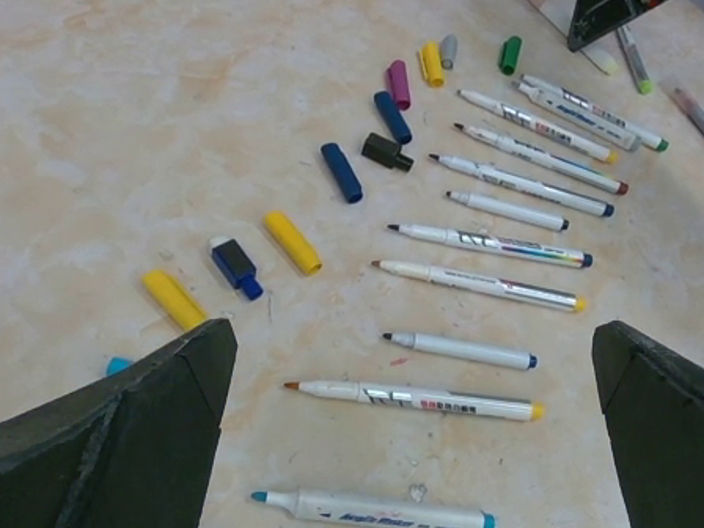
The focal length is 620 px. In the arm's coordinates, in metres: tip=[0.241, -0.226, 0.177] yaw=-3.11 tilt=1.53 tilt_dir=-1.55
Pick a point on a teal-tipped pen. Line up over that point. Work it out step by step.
Teal-tipped pen: pixel (374, 511)
Where the gripper would land: (329, 512)
Gap right in the image ≈ 0.020 m
Gap up in the image ≈ 0.002 m
Image right, in the arm's axes = (cos(yaw), sin(yaw)) = (cos(-3.11), sin(-3.11)) = (-1.000, -0.032)
Image up, in the arm's axes = (-sin(yaw), cos(yaw)) = (0.032, -1.000)
Move = gap right × image right + gap up × image up = 0.020 × (-1.000, -0.032) + 0.002 × (0.032, -1.000) = (-0.020, -0.003) m
New position = tip + move = (0.241, -0.226) + (-0.020, -0.003) = (0.221, -0.229) m
Distance to move = √((-0.020)² + (-0.003)²) = 0.02022 m
Already lined up (within 0.02 m)? 0.02022 ≥ 0.02, so no
